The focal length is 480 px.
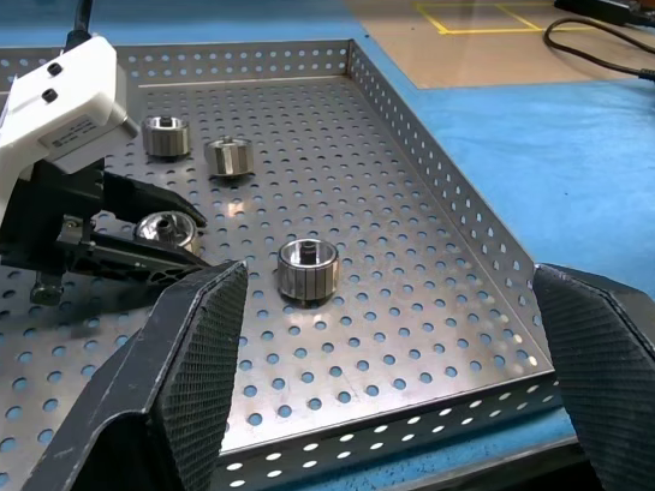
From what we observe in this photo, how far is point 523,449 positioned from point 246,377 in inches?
5.34

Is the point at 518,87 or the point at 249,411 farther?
the point at 518,87

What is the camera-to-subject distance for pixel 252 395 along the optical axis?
8.76 inches

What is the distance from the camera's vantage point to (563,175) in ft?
1.248

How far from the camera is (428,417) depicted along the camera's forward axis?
206 millimetres

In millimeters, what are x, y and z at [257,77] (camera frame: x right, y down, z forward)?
(-70, -168, 468)

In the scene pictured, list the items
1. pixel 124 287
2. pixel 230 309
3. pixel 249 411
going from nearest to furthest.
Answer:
pixel 230 309 → pixel 249 411 → pixel 124 287

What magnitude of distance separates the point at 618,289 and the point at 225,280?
69 mm

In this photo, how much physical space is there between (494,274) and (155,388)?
26.2 cm

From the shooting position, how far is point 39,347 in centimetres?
23.1

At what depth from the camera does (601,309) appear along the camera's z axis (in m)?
0.077

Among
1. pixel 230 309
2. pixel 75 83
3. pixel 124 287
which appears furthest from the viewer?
pixel 124 287

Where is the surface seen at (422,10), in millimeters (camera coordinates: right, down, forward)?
(137, -341, 671)

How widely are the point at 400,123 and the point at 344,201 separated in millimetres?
104

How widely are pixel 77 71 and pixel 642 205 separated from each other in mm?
388

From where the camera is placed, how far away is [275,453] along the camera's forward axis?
0.185 m

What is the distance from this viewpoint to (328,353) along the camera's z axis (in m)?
0.244

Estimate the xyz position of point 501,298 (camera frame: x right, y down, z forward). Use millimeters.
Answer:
(104, 32, 282)

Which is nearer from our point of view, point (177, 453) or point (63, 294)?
point (177, 453)

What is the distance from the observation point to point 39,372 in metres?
0.221

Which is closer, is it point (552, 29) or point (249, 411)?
point (249, 411)

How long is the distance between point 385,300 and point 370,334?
2.6 centimetres

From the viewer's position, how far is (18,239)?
0.208 meters
